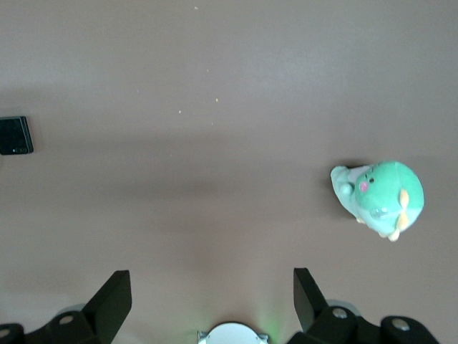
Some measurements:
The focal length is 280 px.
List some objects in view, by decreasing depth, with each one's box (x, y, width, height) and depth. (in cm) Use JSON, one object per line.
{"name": "black rectangular box", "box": [0, 116, 34, 39], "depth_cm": 60.9}
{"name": "teal plush toy", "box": [331, 161, 93, 81], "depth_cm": 43.8}

